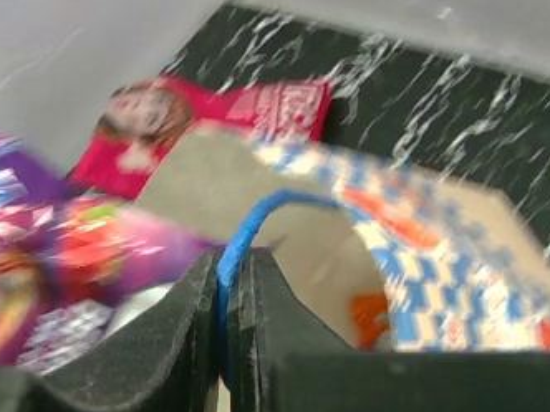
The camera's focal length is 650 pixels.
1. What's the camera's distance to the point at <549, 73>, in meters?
0.641
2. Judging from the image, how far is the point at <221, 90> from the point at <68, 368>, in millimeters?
746
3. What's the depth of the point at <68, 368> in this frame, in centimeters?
8.1
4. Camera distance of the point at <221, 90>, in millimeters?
807
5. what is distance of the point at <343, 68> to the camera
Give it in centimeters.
75.0
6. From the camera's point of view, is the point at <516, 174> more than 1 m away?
nope
